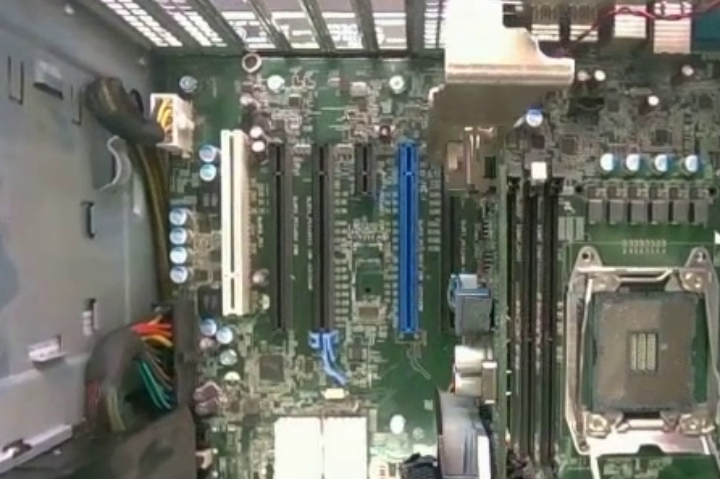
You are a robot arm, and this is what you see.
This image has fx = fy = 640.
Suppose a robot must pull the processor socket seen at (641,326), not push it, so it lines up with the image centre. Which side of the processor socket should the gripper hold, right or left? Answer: Left.
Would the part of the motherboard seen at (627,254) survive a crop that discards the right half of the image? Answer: No.
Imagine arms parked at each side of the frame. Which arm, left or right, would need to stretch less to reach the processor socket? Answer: Right.
